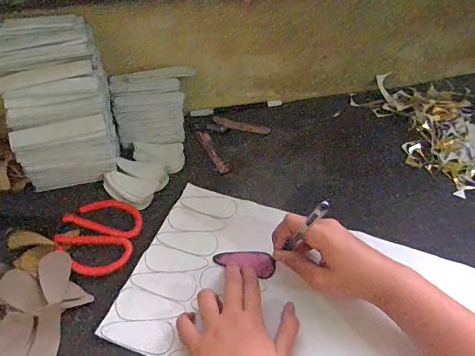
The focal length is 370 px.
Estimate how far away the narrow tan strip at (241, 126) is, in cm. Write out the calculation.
Opposite edges: (212, 120), (270, 133)
True size ≈ 9.2 cm
Apparent size = √((270 − 212)² + (133 − 120)²) = 59 px
Distance from the camera = focal length × true size ÷ apparent size = 370 × 9.2 ÷ 59 = 57.7 cm
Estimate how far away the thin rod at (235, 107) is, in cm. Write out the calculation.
Opposite edges: (188, 115), (283, 101)
True size ≈ 15.3 cm
Apparent size = √((283 − 188)² + (115 − 101)²) = 96 px
Distance from the camera = focal length × true size ÷ apparent size = 370 × 15.3 ÷ 96 = 59.0 cm
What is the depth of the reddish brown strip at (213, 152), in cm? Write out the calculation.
Opposite edges: (198, 130), (226, 173)
True size ≈ 7.4 cm
Apparent size = √((226 − 198)² + (173 − 130)²) = 51 px
Distance from the camera = focal length × true size ÷ apparent size = 370 × 7.4 ÷ 51 = 53.7 cm
